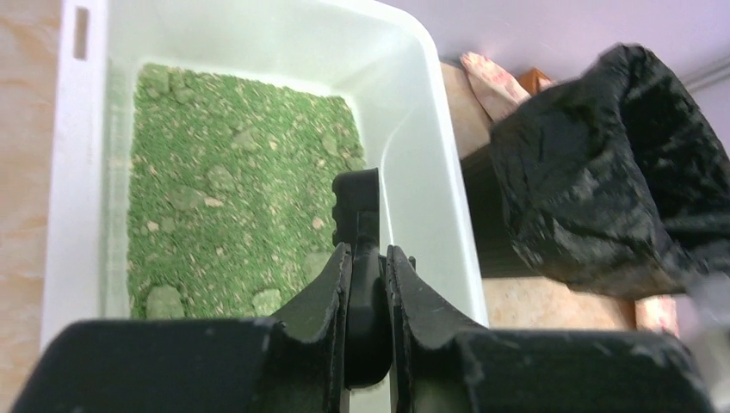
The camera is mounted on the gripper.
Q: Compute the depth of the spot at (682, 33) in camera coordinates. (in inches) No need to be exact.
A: 26 inches
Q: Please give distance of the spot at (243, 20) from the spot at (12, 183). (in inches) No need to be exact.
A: 10 inches
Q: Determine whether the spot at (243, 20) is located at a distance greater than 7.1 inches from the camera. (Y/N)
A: Y
